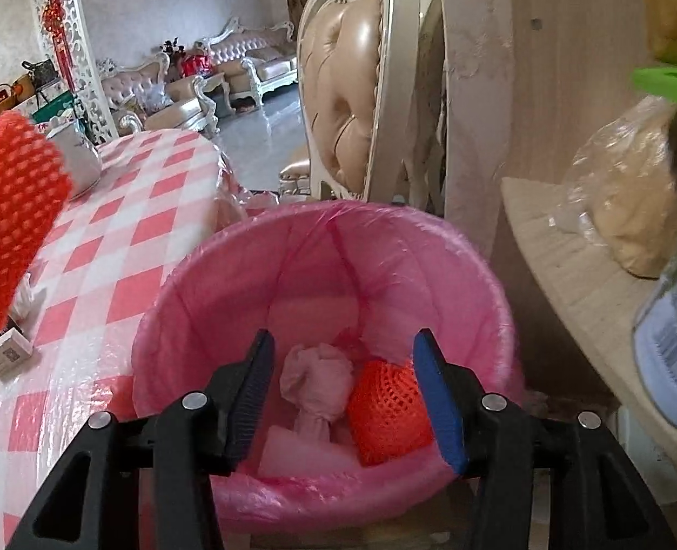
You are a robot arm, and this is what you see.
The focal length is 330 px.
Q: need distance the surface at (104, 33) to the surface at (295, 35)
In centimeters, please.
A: 344.7 centimeters
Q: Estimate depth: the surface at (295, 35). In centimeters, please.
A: 461.9 centimeters
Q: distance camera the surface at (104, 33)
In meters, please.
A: 2.127 meters
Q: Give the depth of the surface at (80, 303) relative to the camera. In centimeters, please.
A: 25.5 centimeters
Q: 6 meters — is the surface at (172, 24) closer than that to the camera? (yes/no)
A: yes
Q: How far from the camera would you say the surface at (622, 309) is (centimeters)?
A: 14.0 centimeters
